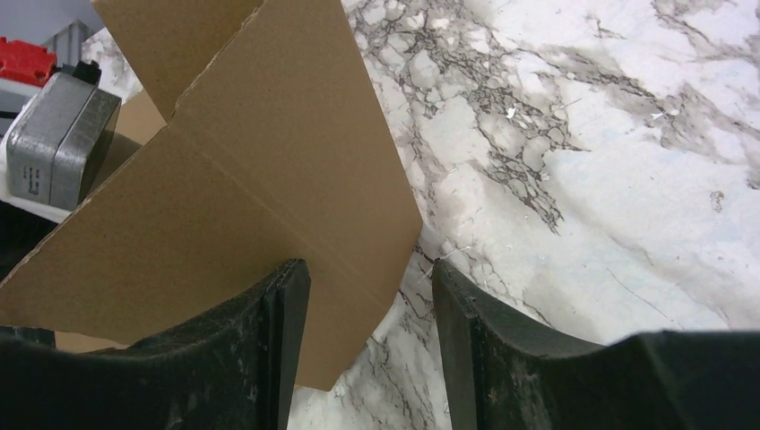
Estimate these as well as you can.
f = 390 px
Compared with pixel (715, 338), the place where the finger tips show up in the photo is higher.
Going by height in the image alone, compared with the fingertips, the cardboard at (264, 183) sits higher.
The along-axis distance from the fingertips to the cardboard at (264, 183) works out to 8 millimeters.
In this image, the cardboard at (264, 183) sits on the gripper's left.
